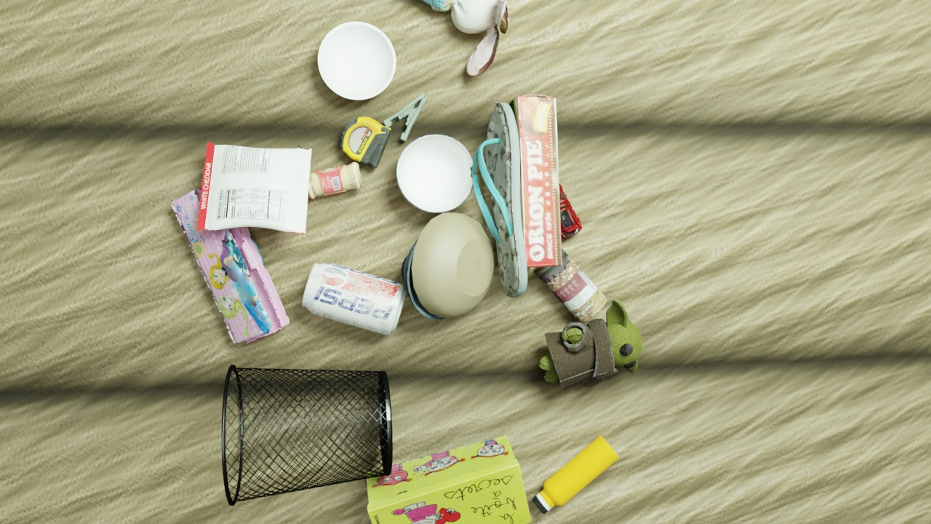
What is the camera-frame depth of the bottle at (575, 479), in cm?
102.4
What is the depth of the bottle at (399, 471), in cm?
100.4
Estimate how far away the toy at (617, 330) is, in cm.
98.5
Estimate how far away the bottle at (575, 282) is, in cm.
100.6
